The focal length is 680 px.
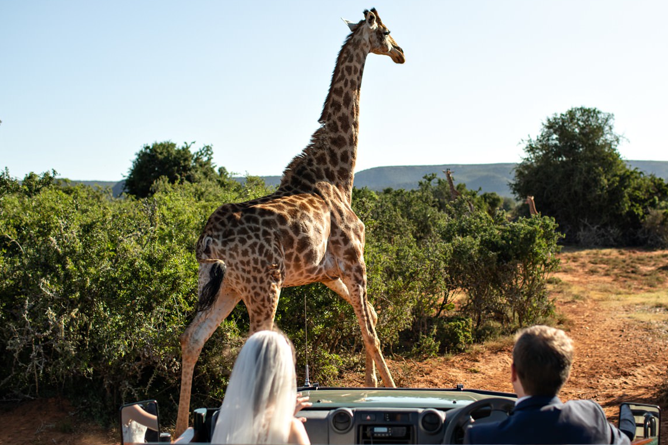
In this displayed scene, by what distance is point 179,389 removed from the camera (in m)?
7.51

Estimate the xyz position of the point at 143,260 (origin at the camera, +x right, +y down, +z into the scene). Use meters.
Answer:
(-1.89, 0.38, 6.89)

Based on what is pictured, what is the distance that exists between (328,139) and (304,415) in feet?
14.4

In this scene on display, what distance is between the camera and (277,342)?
8.05 feet

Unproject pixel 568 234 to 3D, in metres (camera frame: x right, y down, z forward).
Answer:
(8.96, 0.47, 25.79)

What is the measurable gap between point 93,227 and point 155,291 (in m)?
1.22

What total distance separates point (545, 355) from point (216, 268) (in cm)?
363

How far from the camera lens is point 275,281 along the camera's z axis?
19.5ft

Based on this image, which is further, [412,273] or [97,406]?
[412,273]

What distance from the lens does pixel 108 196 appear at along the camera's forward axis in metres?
15.6

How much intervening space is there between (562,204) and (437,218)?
12.5 meters

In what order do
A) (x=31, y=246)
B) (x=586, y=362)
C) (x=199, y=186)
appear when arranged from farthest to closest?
1. (x=199, y=186)
2. (x=586, y=362)
3. (x=31, y=246)

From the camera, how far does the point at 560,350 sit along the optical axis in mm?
2452

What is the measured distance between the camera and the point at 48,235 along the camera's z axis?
302 inches

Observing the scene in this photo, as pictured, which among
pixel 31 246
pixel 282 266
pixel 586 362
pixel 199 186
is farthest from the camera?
pixel 199 186

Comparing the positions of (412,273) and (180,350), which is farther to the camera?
(412,273)

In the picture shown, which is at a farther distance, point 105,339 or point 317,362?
point 317,362

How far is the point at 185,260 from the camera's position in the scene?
7141mm

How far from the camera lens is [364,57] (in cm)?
756

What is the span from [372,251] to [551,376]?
249 inches

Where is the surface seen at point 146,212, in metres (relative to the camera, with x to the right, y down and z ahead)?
(-2.49, -0.13, 9.21)

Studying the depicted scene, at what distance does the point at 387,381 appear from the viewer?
6.97 meters

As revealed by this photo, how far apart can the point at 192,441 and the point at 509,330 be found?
29.0 feet
